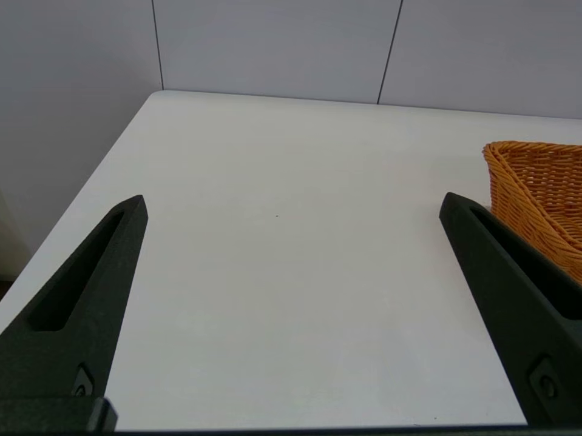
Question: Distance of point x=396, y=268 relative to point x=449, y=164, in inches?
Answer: 9.8

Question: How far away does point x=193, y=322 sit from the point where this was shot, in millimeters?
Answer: 327

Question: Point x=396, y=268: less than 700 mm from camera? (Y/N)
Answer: Y

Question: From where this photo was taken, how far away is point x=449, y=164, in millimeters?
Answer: 579

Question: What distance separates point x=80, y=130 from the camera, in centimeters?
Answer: 72.9

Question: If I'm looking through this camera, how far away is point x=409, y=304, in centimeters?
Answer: 37.3

